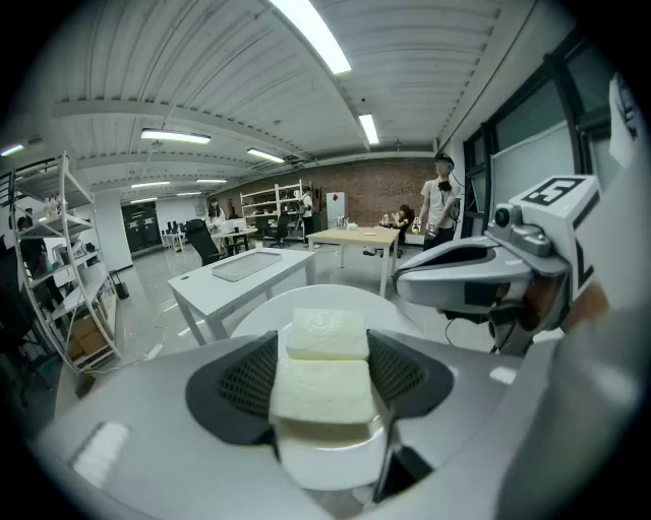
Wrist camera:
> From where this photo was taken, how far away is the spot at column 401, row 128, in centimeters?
approximately 215.6 cm
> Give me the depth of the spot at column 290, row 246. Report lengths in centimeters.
approximately 404.0 cm
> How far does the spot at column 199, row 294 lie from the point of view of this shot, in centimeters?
approximately 47.8 cm
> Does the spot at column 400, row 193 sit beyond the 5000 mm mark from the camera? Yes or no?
no
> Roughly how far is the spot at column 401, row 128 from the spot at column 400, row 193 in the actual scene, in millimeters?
approximately 1511 mm
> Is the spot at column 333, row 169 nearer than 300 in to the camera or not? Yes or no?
yes
